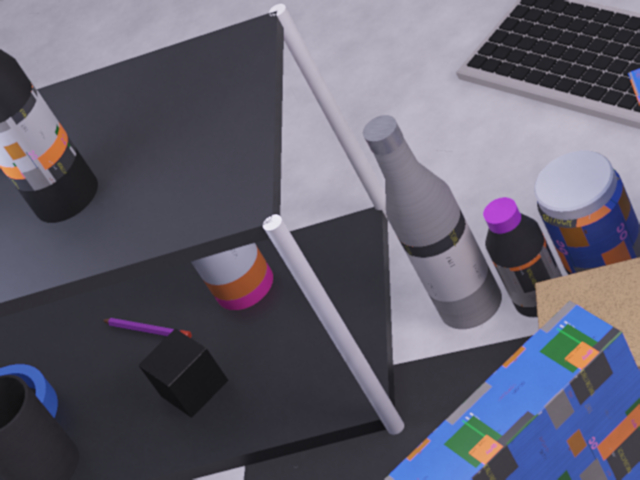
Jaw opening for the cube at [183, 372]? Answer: around 0.2 feet
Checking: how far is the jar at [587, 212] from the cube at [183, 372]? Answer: around 1.3 feet
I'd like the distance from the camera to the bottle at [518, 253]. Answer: around 5.2 feet
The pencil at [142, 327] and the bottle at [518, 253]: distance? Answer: around 1.3 feet
